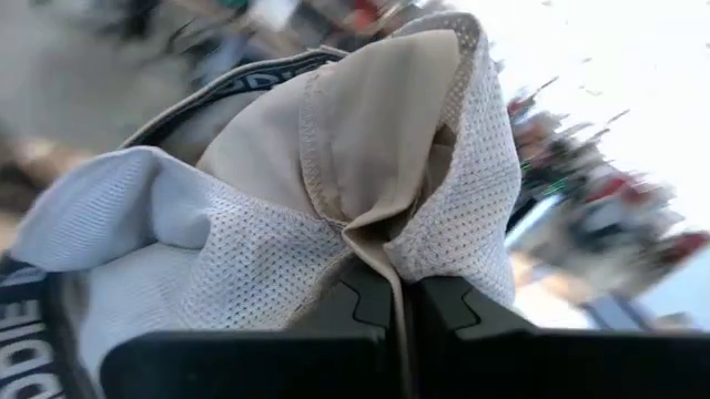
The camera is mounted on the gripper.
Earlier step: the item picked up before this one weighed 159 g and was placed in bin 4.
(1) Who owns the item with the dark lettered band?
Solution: The photo can't tell us who owns it.
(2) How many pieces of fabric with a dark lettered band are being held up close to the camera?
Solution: One
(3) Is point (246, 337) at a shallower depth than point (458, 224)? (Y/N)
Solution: Y
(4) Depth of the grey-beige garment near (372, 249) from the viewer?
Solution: 88 mm
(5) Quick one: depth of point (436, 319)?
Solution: 65 mm
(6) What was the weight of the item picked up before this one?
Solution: The item picked up before this one weighed 159 g.
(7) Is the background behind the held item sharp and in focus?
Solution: No, it's blurry.
